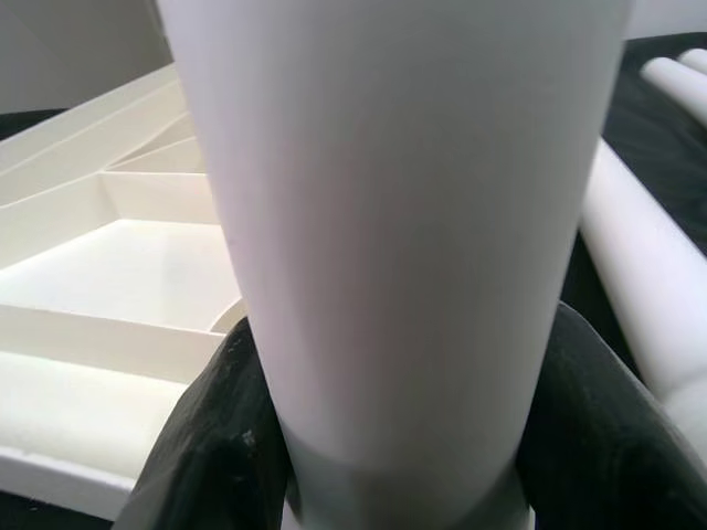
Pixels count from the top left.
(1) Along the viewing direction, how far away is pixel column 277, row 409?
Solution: 6.1 cm
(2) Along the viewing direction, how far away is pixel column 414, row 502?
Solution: 5.9 cm
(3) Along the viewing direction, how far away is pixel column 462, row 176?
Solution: 4.9 cm
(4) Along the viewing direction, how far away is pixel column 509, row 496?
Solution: 6.5 cm
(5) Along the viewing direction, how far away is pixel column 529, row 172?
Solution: 5.0 cm
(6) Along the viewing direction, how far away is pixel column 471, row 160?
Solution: 4.8 cm
